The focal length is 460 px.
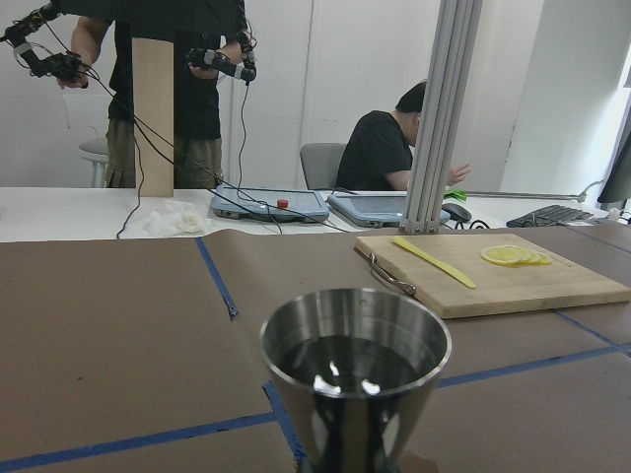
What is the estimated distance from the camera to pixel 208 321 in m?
0.47

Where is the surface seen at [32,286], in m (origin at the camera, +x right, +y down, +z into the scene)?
(-0.312, 0.052, 0.503)

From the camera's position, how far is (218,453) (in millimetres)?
313

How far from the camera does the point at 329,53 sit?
2635mm

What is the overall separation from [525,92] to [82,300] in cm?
250.0

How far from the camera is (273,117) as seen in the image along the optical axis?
8.630ft

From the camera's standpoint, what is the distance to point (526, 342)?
1.663ft

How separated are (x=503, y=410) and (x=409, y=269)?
0.837 ft

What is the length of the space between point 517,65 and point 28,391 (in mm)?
2735

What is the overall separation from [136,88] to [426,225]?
796 millimetres

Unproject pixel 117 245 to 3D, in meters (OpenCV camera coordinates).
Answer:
(-0.274, 0.009, 0.633)

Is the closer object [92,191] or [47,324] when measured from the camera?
[47,324]

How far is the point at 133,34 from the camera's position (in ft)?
3.60

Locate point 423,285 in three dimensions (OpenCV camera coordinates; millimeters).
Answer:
(135, 58, 576)

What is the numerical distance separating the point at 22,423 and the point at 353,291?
0.847 feet

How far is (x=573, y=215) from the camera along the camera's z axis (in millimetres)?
1527

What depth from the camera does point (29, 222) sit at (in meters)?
0.96

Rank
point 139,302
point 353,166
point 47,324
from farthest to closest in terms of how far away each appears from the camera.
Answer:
1. point 353,166
2. point 139,302
3. point 47,324

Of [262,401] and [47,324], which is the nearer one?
[262,401]

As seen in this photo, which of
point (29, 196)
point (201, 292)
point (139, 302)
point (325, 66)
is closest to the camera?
point (139, 302)

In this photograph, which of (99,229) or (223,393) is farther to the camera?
(99,229)

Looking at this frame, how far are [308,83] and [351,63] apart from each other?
302mm

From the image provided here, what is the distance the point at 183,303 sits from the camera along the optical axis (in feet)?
1.66
